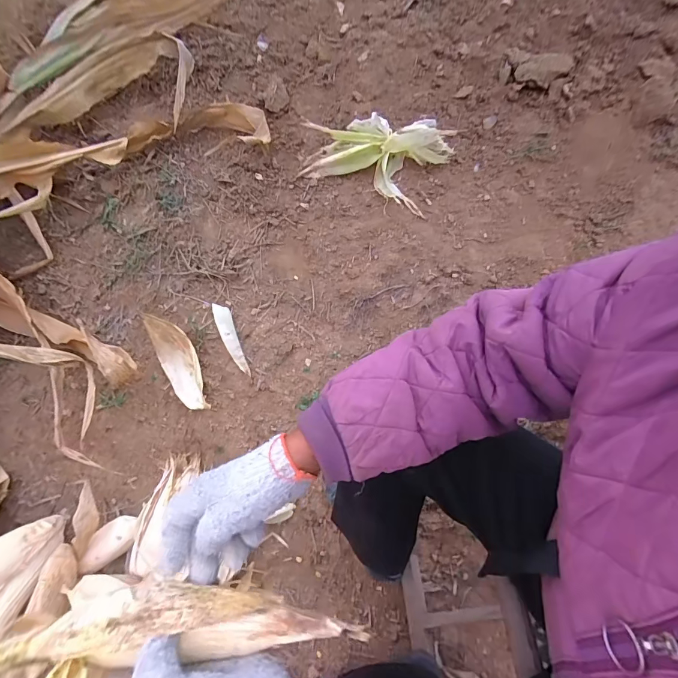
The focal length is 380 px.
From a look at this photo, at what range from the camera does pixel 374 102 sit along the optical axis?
885 millimetres

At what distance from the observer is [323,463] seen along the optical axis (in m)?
0.320

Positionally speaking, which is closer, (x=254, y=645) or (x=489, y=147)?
(x=254, y=645)

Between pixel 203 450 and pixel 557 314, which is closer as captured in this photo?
pixel 557 314

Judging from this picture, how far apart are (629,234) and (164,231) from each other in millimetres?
978

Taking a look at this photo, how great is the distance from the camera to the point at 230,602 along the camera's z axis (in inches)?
11.20

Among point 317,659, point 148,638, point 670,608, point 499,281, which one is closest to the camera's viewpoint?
point 670,608

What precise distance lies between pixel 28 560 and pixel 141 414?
27.8 centimetres

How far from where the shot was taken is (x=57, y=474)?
2.464 ft

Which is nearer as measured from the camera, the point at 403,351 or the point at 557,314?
the point at 557,314

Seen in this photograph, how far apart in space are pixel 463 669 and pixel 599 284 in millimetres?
708

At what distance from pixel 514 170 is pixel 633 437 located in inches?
30.44

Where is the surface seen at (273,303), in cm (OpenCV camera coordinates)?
(-13.6, -7.3, 78.5)

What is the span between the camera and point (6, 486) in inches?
28.10

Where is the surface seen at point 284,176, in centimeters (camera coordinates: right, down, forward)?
(-12.5, -37.0, 85.5)

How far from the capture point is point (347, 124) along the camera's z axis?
863 mm

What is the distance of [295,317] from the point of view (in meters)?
0.786

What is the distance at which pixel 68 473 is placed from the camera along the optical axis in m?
0.749

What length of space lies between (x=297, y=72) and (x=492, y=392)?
3.060 ft

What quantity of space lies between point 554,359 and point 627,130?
818 mm

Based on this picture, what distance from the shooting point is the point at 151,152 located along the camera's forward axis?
0.863 m

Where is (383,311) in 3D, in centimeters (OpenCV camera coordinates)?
(9.2, -5.6, 77.6)

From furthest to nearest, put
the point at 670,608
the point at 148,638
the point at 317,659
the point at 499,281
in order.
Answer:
the point at 499,281 > the point at 317,659 > the point at 148,638 > the point at 670,608
